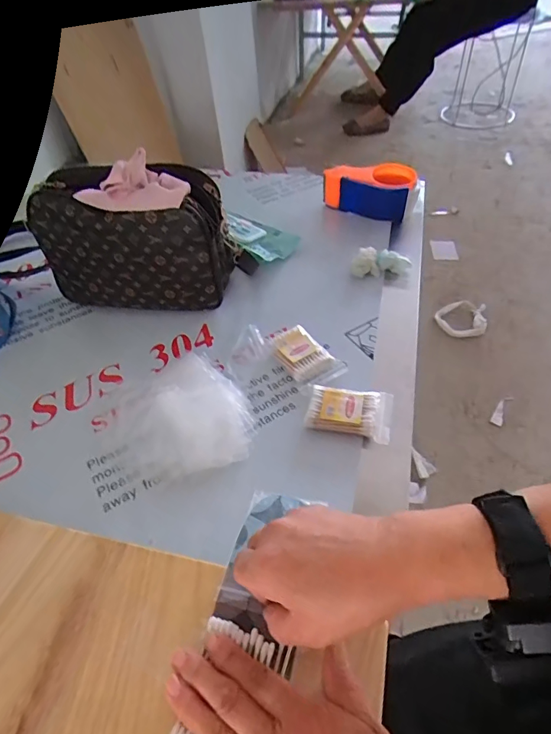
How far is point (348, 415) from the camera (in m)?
0.478
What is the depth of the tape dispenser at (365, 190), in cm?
79.7
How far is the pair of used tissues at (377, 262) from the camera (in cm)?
66.6
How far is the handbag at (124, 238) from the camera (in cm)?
59.9
